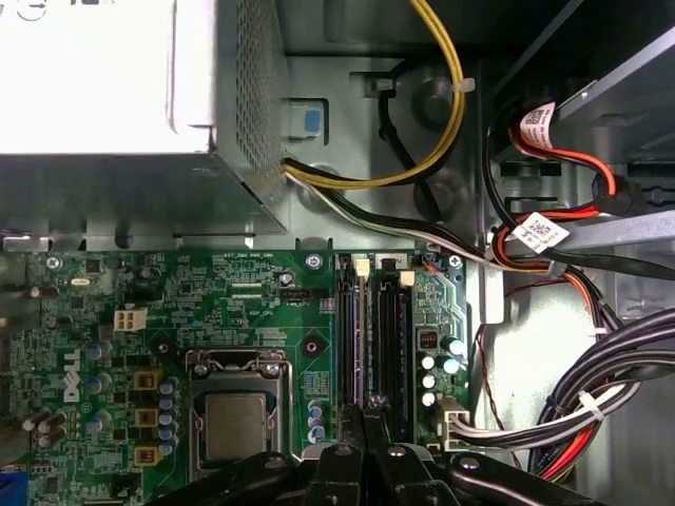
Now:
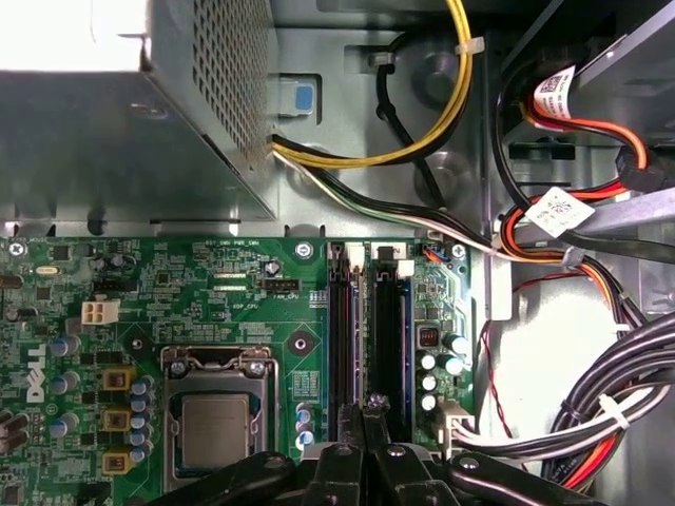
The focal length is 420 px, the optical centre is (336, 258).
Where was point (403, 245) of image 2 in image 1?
[404, 256]
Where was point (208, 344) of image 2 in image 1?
[227, 347]
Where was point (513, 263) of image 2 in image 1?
[504, 271]
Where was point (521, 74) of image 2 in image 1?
[508, 107]
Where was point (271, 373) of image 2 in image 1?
[285, 374]
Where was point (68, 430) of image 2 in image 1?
[102, 426]
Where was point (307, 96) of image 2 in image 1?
[315, 119]
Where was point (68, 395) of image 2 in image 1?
[101, 395]
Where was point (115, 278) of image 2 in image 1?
[143, 289]
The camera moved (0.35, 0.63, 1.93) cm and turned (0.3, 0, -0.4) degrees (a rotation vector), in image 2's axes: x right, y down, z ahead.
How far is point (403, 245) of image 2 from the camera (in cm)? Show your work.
Same point in image 1: (404, 256)
Lens distortion: small
With the camera's turn undone = (404, 256) rotated by (-0.3, 0, 0.4) degrees = (404, 259)
Shift in y = 259 - 245 = 14 px
Pixels from centre = 259 - 258 = 1 px
Depth = (focal length * move down - pixels from centre * move ahead) / shift = (420 * 0.63 - 1 * 1.93) / 14 = (264.6 - 1.93) / 14 = 262.67 / 14 = 18.8 cm
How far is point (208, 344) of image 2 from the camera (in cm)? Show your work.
Same point in image 1: (227, 347)
Lens distortion: small
With the camera's turn undone = (227, 347) rotated by (-0.3, 0, 0.4) degrees = (226, 349)
Shift in x = 226 - 208 = 18 px
Pixels from centre = 226 - 336 = -110 px
Depth = (focal length * move right - pixels from centre * move ahead) / shift = (420 * 0.35 - (-110) * 1.93) / 18 = (147 - (-212.3)) / 18 = 359.3 / 18 = 20.0 cm
